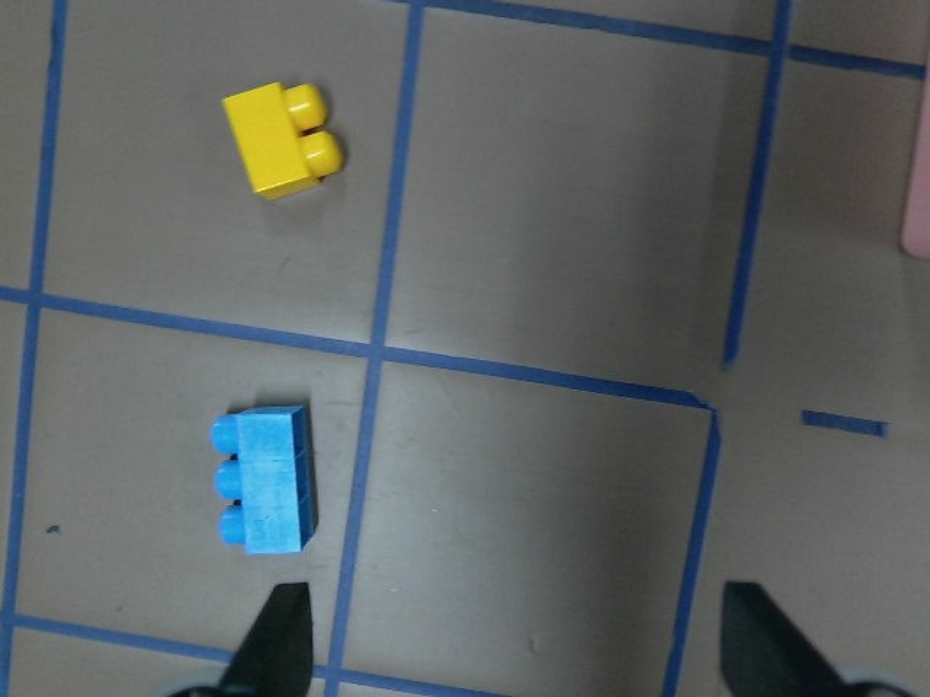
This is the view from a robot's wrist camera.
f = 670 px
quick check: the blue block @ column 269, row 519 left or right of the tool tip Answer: Left, no doubt.
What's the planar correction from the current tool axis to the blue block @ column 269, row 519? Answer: The gripper should go 14.6 cm to the left and 8.5 cm down.
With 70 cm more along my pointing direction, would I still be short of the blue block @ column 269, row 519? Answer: no
